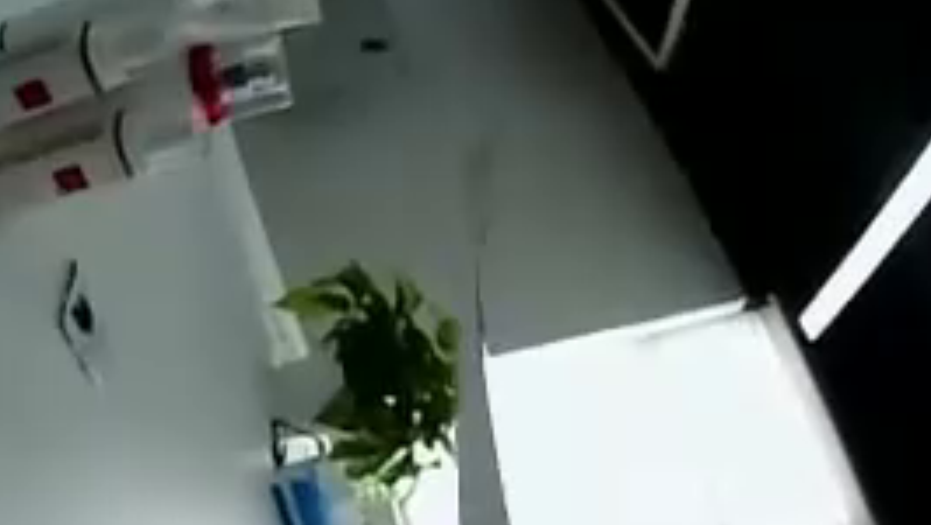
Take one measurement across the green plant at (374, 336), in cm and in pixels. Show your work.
Physical span ≈ 39.0 cm
Endpoints: (352, 262), (416, 473)
Span in pixels = sqrt((416 - 352)^2 + (473 - 262)^2) = 220 px
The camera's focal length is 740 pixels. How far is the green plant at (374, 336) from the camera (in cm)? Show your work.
Depth = focal length * physical span / span in pixels = 740 * 39.0 / 220 = 131.2 cm
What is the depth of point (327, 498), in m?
1.01
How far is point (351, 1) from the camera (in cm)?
346.1
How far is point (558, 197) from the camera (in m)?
3.16
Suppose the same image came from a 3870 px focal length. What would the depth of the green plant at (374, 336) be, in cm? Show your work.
Depth = focal length * physical span / span in pixels = 3870 * 39.0 / 220 = 686.0 cm
